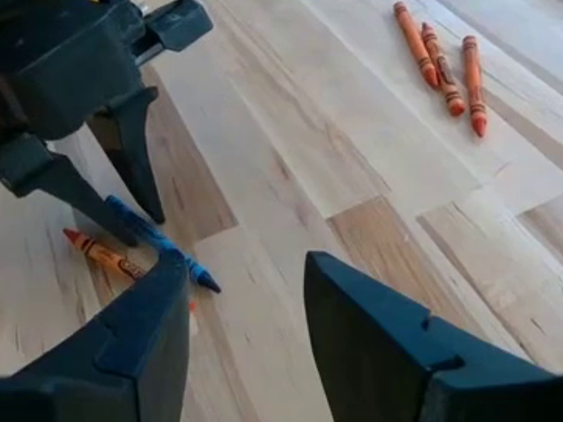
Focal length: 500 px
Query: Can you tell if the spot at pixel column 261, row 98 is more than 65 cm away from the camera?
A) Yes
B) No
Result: B
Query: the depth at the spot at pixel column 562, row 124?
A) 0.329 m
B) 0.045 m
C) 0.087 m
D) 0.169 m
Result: A
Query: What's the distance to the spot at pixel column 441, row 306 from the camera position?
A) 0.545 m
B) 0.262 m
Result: B
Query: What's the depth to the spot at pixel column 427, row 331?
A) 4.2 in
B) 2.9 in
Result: B
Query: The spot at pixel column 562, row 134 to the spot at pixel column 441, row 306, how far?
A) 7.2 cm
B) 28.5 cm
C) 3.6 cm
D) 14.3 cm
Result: D
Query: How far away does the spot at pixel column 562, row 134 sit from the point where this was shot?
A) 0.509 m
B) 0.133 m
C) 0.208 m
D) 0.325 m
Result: D
